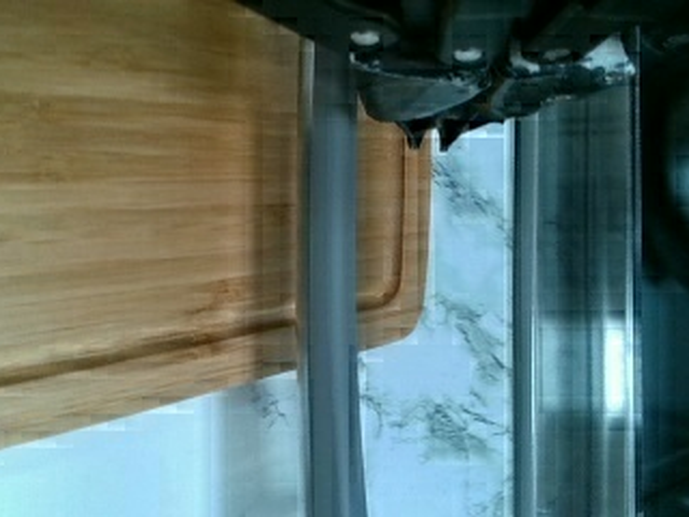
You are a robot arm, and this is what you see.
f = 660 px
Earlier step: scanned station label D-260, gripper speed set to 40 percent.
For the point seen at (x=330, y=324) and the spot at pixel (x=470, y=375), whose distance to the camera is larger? spot at pixel (x=470, y=375)
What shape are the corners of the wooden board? Rounded
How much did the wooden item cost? Can't tell from the photo.
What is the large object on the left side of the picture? It is a wooden cutting board.
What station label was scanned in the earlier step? D-260
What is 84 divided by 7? 84 divided by 7 is 12.
